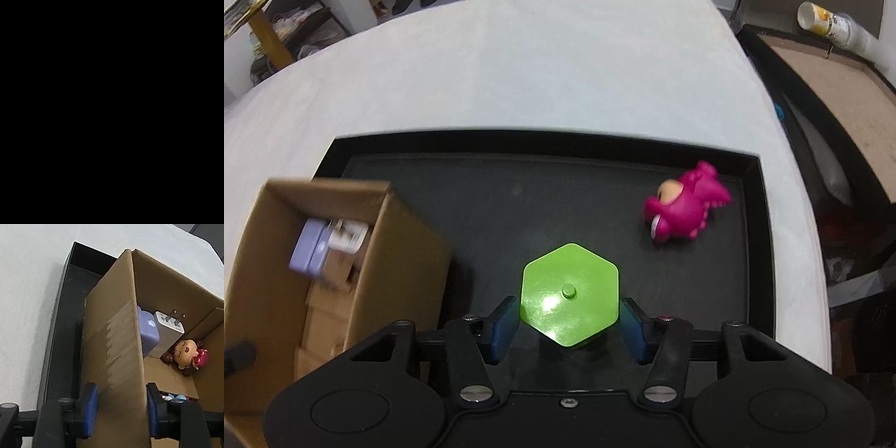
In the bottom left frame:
I'm checking: the surface at (153, 357) further than 20 centimeters from the camera?

Yes.

I'm checking: the surface at (61, 288) further than 20 centimeters from the camera?

Yes.

I'm checking: the surface at (97, 327) further than 10 centimeters from the camera?

Yes.

I'm checking: the surface at (109, 277) further than 10 centimeters from the camera?

Yes.

I'm checking: the surface at (36, 241) further than 20 centimeters from the camera?

Yes.

I'm checking: the surface at (118, 332) further than 35 centimeters from the camera?

No.

What's the z-distance of the surface at (19, 256) from the camera?

31.2 centimeters.

